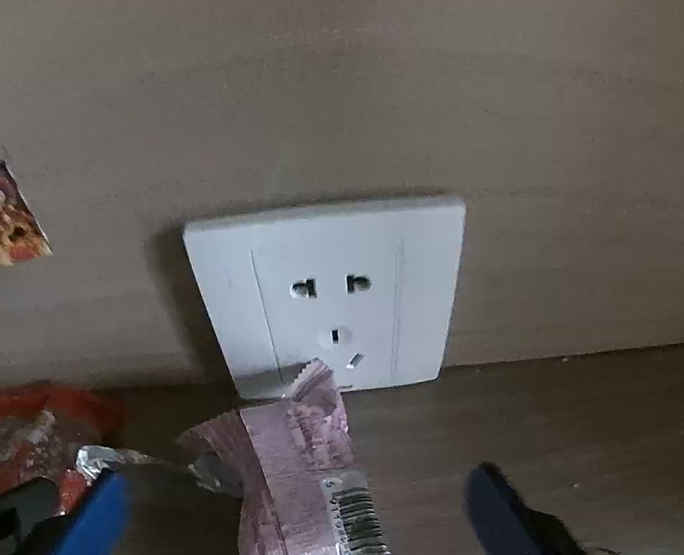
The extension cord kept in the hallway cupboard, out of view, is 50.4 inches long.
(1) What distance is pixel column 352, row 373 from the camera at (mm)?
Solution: Somewhere near 169 millimeters.
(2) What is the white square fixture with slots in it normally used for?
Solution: Supplying electricity to plugged-in devices
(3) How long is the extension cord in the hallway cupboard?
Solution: The extension cord is 50.4 inches long.
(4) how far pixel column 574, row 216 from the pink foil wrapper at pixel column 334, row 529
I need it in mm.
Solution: ~127 millimeters
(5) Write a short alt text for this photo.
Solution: Pink wrapper in front of a white power socket
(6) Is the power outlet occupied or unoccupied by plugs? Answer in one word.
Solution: Unoccupied
